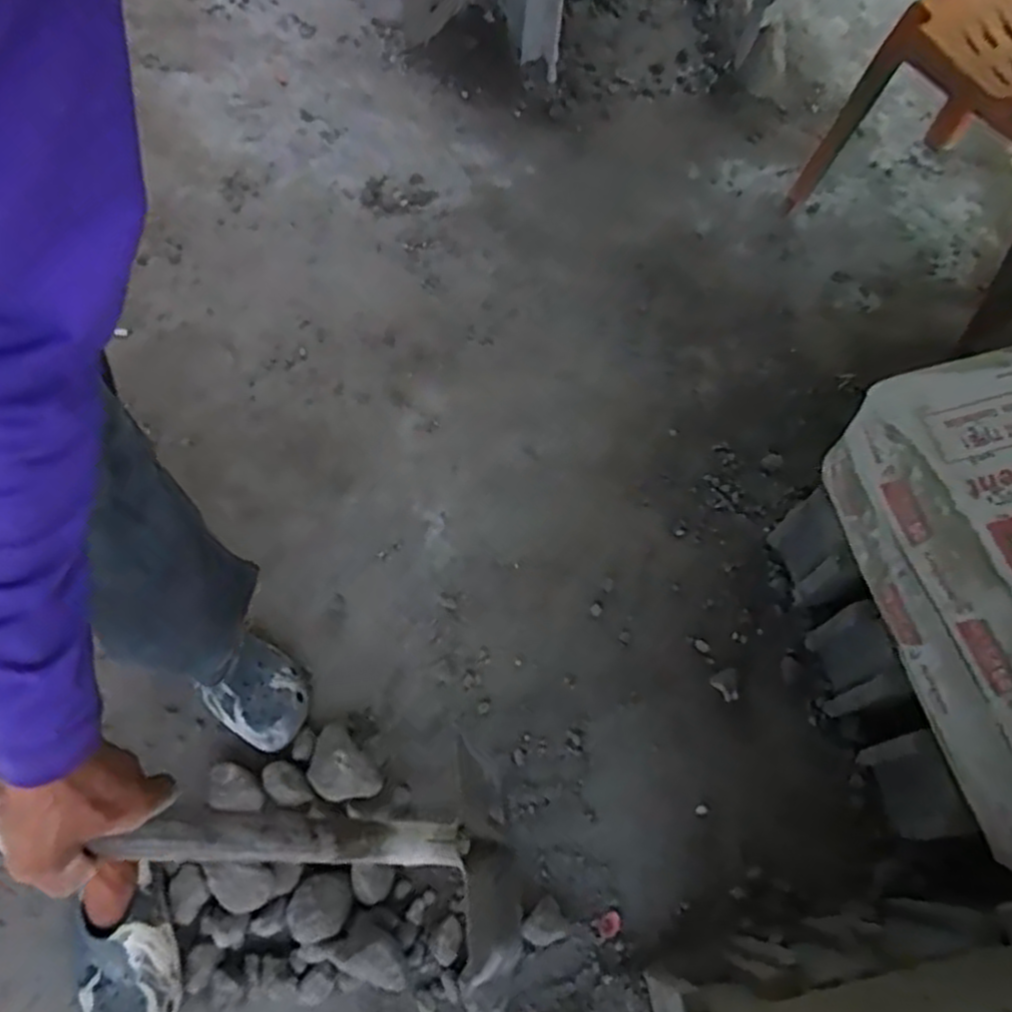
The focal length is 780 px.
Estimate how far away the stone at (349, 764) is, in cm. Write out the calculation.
Opposite edges: (323, 727), (377, 794)
True size ~ 11.4 cm
Size in the image = sqrt((377 - 323)**2 + (794 - 727)**2) = 86 px
Depth = focal length * true size / size in the image = 780 * 11.4 / 86 = 103.4 cm
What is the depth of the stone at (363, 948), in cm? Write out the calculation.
Opposite edges: (345, 935), (407, 987)
True size ~ 9.8 cm
Size in the image = sqrt((407 - 345)**2 + (987 - 935)**2) = 81 px
Depth = focal length * true size / size in the image = 780 * 9.8 / 81 = 94.4 cm
